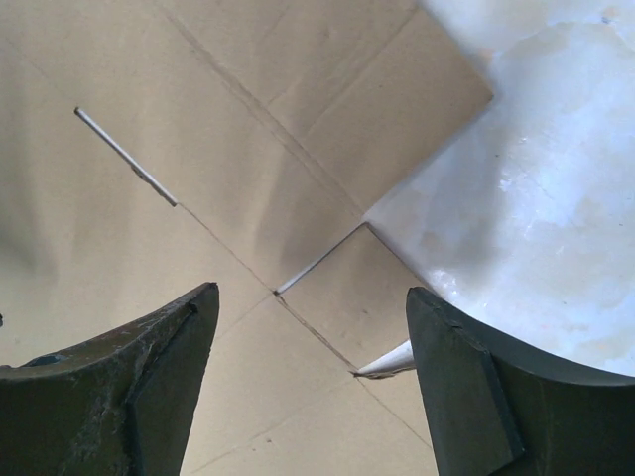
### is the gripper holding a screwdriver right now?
No, no screwdriver in view.

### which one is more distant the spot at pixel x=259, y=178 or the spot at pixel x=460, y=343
The spot at pixel x=259, y=178.

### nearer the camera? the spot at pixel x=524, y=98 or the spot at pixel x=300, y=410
The spot at pixel x=524, y=98.

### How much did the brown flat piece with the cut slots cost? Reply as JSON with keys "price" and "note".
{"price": null, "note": "can't tell the price from the photo"}

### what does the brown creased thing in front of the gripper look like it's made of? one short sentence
It looks like it's made of cardboard.

